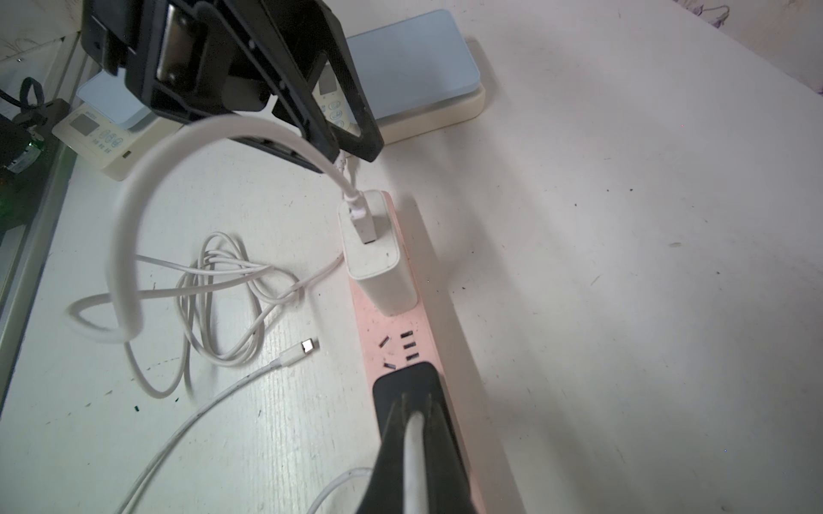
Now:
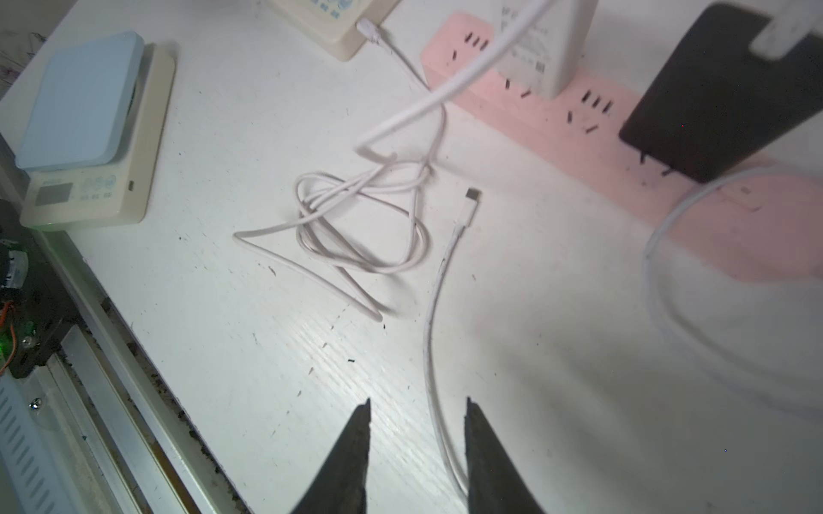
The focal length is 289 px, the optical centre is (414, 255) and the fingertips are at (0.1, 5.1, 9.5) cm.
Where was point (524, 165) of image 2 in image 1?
[353, 348]
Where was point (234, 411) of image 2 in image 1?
[44, 380]
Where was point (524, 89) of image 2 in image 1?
[368, 294]
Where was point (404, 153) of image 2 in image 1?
[297, 267]
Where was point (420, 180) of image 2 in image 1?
[285, 300]
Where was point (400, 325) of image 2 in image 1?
[187, 408]
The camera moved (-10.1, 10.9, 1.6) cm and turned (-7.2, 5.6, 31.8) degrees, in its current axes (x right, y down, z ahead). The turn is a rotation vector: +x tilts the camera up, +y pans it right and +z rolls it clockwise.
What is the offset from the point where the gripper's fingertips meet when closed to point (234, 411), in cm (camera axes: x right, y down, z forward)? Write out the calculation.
In image 1: (44, 380)
Lens distortion: small
Without the rotation = (44, 380) rotated by (7.2, -5.6, -31.8) degrees = (122, 537)
Disparity in y = 537 - 411 = 126 px
Pixels from centre = 537 - 255 = 282 px
Depth = (focal length · move down - pixels from centre · move ahead) / disparity = (289 · 10.9 - 282 · 1.6) / 126 = (3150.1 - 451.2) / 126 = 2698.9 / 126 = 21.4 cm
Right of the camera ≈ -13.4 cm
Down from the camera ≈ 10.8 cm
Offset = (right, down, depth) - fingertips = (-13.4, 10.8, 21.4) - (0.1, 5.1, 9.5) = (-13.5, 5.7, 11.9) cm
Would the fingertips close on that exact spot? no
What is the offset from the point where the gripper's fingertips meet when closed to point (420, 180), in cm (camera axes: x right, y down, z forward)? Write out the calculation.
In image 1: (285, 300)
Lens distortion: small
Without the rotation = (285, 300) rotated by (7.2, -5.6, -31.8) degrees = (290, 336)
Disparity in y = 336 - 180 = 156 px
Pixels from centre = 336 - 255 = 81 px
Depth = (focal length · move down - pixels from centre · move ahead) / disparity = (289 · 10.9 - 81 · 1.6) / 156 = (3150.1 - 129.6) / 156 = 3020.5 / 156 = 19.4 cm
Right of the camera ≈ 0.4 cm
Down from the camera ≈ -4.7 cm
Offset = (right, down, depth) - fingertips = (0.4, -4.7, 19.4) - (0.1, 5.1, 9.5) = (0.3, -9.8, 9.9) cm
Would the fingertips close on that exact spot? no
